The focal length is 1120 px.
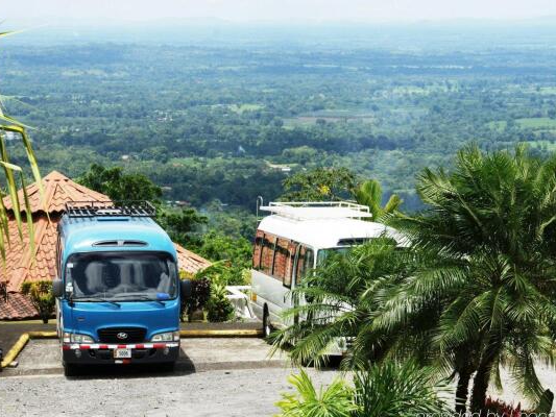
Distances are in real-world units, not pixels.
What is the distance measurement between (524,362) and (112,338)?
7.38 meters

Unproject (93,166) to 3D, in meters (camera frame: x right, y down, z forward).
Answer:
(-9.19, -2.10, 55.46)

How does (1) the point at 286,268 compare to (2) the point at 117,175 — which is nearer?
(1) the point at 286,268

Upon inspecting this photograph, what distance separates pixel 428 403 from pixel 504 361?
1743 mm

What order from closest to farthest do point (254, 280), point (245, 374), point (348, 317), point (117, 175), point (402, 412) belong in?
point (402, 412) < point (348, 317) < point (245, 374) < point (254, 280) < point (117, 175)

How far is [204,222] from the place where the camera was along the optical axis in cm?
5020

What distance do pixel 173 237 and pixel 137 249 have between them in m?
34.6

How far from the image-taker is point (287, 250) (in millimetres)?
21054

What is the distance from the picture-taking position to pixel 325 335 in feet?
49.8

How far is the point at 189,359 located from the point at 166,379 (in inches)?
83.6

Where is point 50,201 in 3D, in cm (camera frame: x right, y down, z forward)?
(-571, -17, 2797)

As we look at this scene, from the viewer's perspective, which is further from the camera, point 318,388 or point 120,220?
point 120,220

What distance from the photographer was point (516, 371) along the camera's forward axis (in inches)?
508

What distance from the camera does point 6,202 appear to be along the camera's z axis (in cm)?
2780

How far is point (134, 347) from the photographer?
1776 cm

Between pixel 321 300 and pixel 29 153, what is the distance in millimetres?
9461

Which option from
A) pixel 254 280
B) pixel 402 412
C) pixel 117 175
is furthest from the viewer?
pixel 117 175

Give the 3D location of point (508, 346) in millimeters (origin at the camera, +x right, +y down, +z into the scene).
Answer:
(2655, 1592, 12928)

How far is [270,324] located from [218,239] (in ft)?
107

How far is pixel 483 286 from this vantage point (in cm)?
1316

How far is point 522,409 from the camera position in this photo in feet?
50.9

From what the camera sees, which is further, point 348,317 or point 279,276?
point 279,276

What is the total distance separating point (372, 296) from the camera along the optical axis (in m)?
14.5
